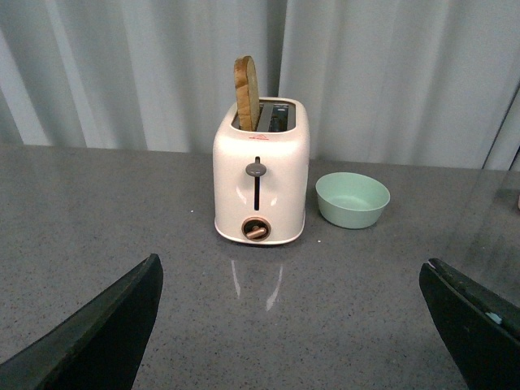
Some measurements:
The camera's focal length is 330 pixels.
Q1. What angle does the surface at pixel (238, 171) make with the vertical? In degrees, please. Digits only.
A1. 1

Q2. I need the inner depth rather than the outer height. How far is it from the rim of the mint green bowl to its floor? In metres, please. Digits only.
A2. 0.04

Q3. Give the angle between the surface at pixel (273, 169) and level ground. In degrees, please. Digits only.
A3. 83

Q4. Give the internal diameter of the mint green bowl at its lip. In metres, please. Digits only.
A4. 0.11

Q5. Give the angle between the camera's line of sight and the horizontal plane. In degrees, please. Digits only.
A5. 30

